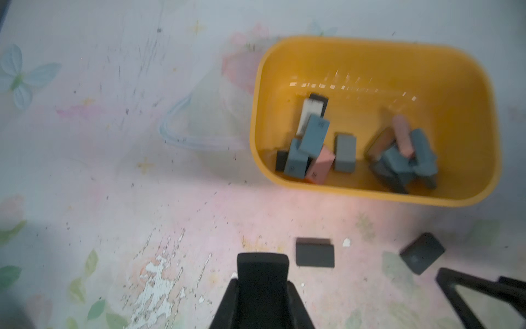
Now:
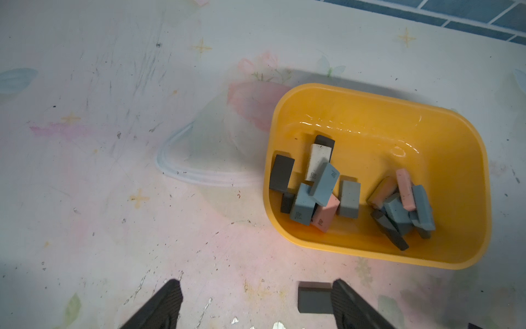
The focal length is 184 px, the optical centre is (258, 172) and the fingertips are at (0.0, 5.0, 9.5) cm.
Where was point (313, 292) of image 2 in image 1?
[311, 246]
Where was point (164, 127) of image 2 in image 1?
[165, 101]
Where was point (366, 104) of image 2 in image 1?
[354, 51]
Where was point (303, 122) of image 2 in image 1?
[295, 84]
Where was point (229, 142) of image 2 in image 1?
[224, 109]
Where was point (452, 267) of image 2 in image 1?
[455, 203]
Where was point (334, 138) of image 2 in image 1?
[327, 96]
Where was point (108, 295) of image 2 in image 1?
[120, 251]
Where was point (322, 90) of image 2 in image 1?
[307, 42]
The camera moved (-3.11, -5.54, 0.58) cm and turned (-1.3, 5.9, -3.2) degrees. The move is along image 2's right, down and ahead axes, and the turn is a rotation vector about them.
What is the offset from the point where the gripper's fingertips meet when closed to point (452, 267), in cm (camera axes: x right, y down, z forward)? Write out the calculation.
In image 1: (455, 203)
Lens distortion: small, but non-square pixels can throw off triangulation
Depth by eye: about 18.6 cm
Right of the camera: about 19.7 cm
Down from the camera: about 8.9 cm
From the fingertips = (right, down, depth) - fingertips = (19.7, 8.9, 18.6) - (0.0, 5.0, 9.5) = (19.7, 3.9, 9.1) cm
Between the fingers? no
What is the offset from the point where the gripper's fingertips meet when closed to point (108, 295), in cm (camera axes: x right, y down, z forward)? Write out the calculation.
In image 1: (120, 251)
Lens distortion: small
With the camera's turn undone = (120, 251) rotated by (1.3, -5.9, 3.2) degrees = (85, 244)
Shift in y = 244 - 295 = -51 px
Pixels from centre = 244 - 172 = 72 px
Depth = (focal length * move down - pixels from centre * move ahead) / shift = (184 * (-5.54) - 72 * 0.58) / (-51) = (-1019.36 - 41.76) / (-51) = -1061.12 / (-51) = 20.8 cm
Right of the camera: about -17.0 cm
Down from the camera: about 13.0 cm
From the fingertips = (right, down, depth) - fingertips = (-17.0, 13.0, 20.8) - (0.0, 5.0, 9.5) = (-17.0, 8.0, 11.3) cm
Between the fingers? no
